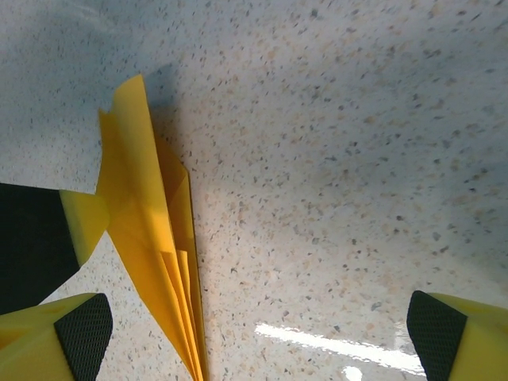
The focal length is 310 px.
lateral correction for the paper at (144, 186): Left
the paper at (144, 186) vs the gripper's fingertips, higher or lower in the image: Higher
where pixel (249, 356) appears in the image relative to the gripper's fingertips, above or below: Below
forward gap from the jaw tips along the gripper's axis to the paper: 4.1 in
